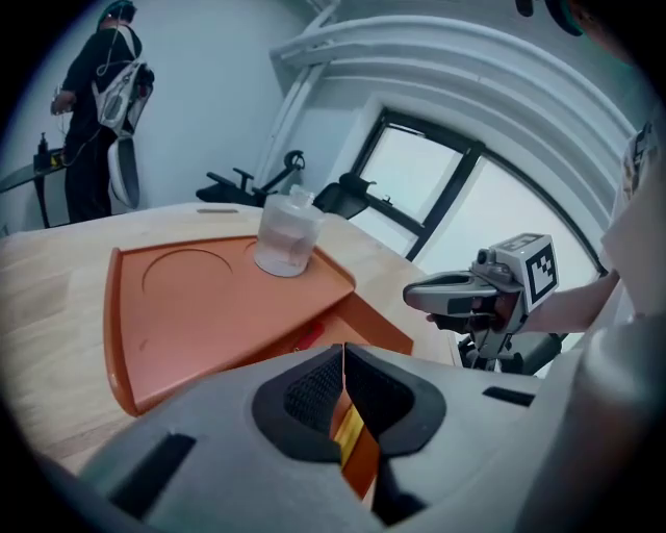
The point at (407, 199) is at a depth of 125 cm.
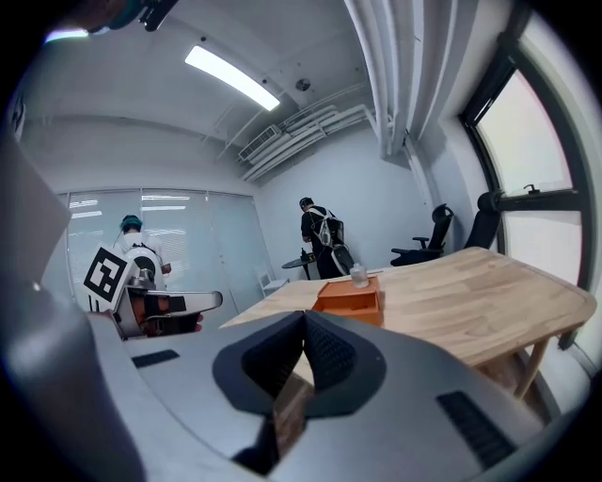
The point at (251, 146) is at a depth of 217 cm.
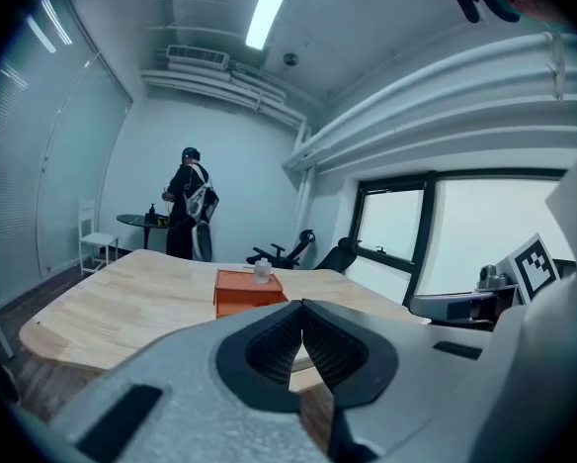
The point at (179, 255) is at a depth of 134 cm.
